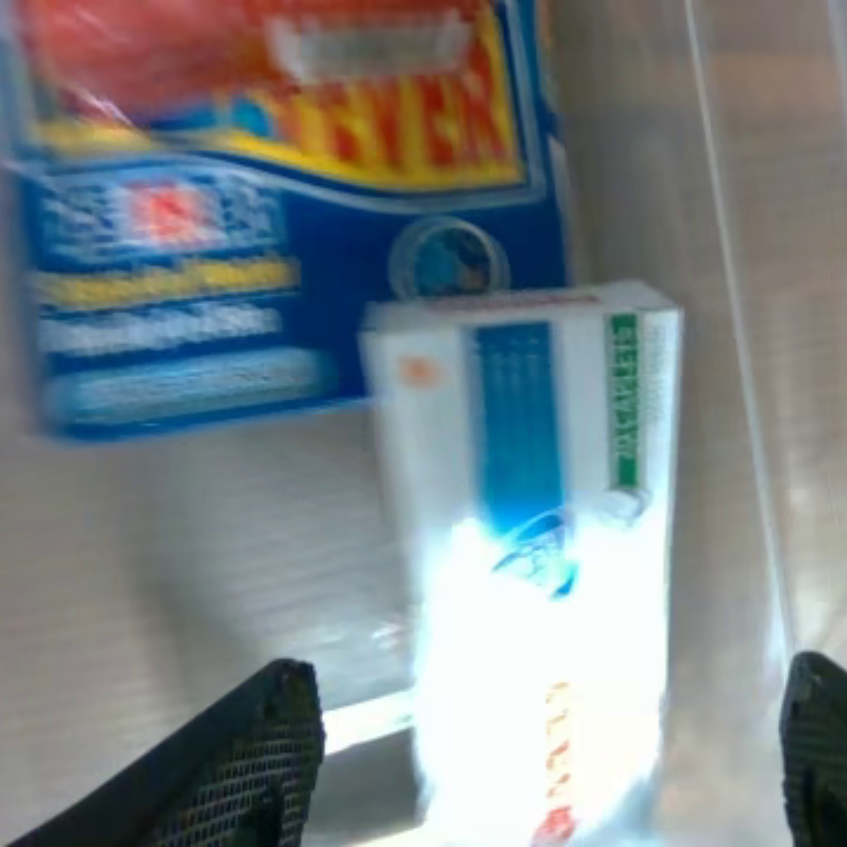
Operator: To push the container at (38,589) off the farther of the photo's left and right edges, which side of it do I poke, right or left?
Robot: left
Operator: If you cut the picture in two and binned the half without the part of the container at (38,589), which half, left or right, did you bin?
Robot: right
